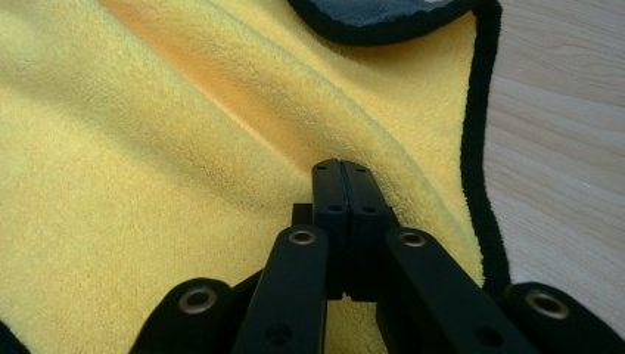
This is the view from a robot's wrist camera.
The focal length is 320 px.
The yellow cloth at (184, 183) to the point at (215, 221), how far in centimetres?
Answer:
1.6 cm.
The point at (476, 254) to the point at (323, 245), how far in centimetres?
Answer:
5.5 cm.
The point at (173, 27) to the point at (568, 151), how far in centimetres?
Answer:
16.5 cm.
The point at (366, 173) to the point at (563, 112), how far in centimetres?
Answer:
11.6 cm.
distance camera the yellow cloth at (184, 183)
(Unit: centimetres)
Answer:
9.6 cm.
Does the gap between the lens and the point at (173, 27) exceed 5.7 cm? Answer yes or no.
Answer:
Yes.
